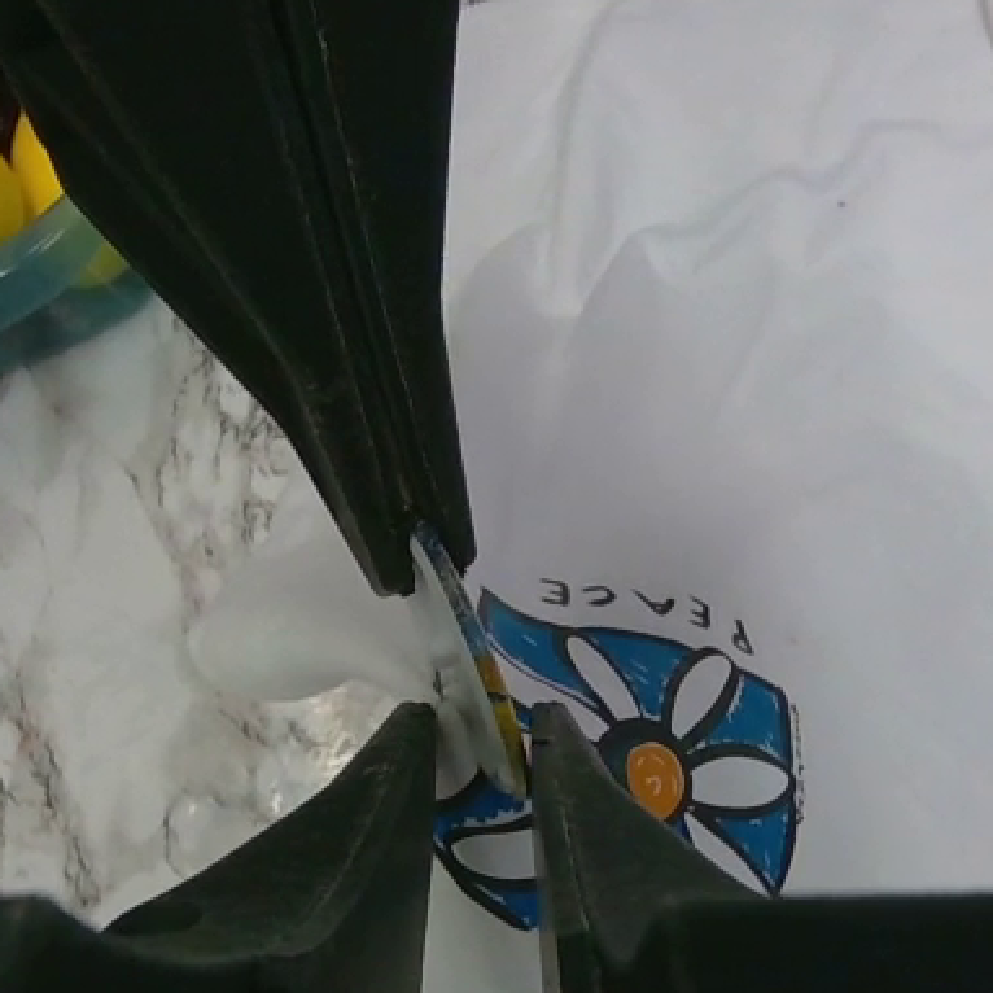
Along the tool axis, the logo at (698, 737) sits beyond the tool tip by 2.2 cm.
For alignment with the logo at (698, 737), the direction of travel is right.
